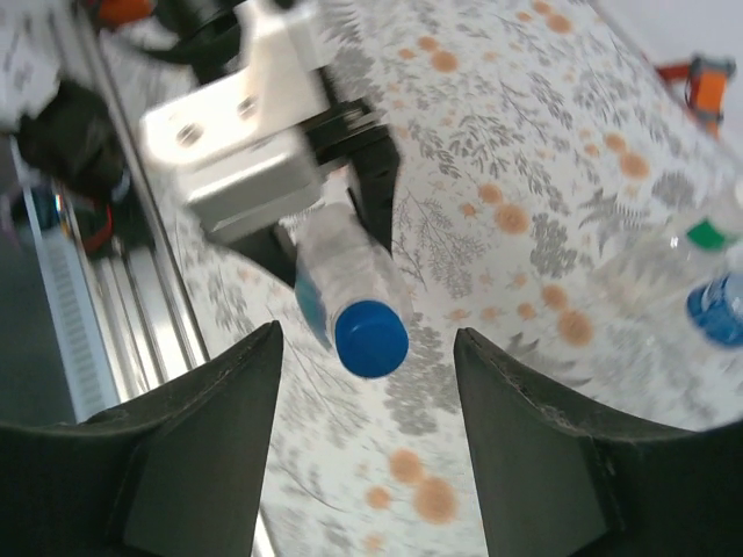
For the blue cap at pixel 373,345, the width is 1.2 inches.
The segment joining the bottle at pixel 350,289 and the blue cap at pixel 373,345 has a length of 1.4 inches.
